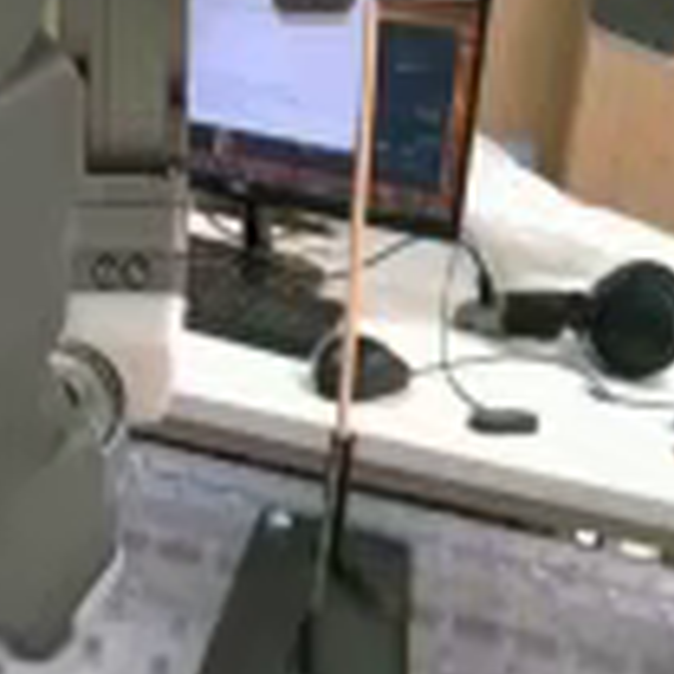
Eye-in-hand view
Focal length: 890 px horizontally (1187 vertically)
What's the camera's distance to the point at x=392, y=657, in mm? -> 314 millimetres
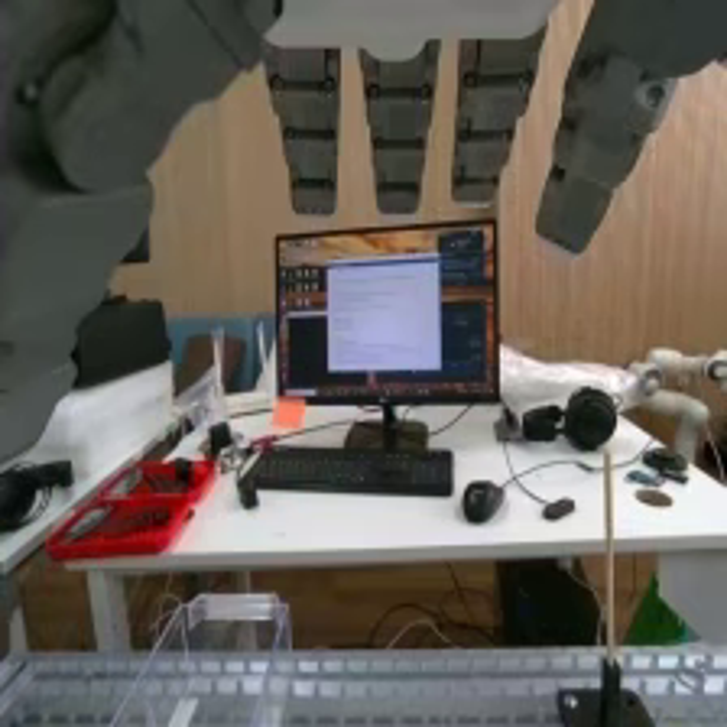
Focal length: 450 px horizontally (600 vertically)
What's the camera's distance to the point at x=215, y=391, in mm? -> 1167 millimetres
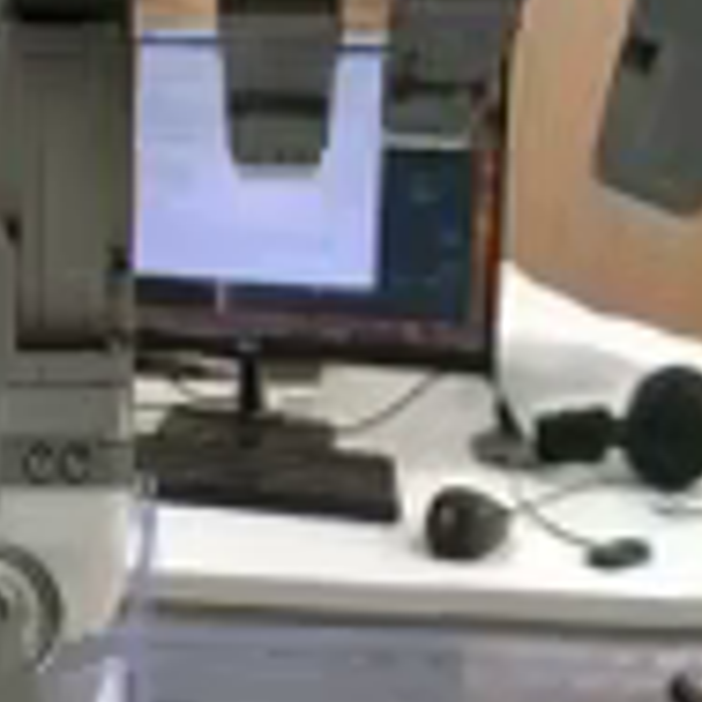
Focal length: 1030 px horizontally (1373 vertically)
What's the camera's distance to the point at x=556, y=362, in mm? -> 1218 millimetres
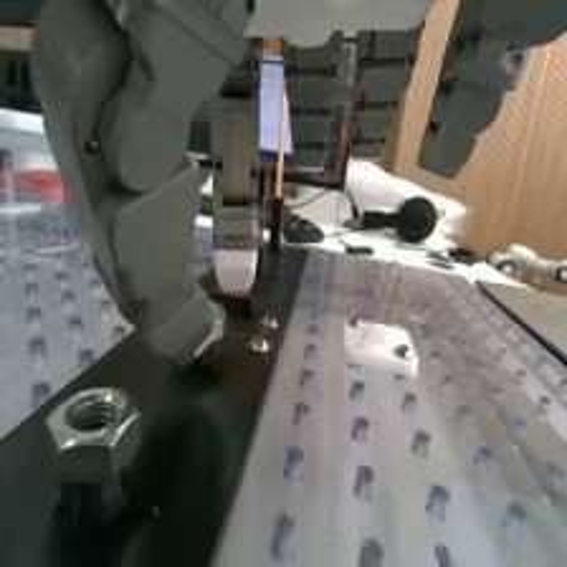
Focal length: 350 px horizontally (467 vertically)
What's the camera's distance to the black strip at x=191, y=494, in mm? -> 93 millimetres
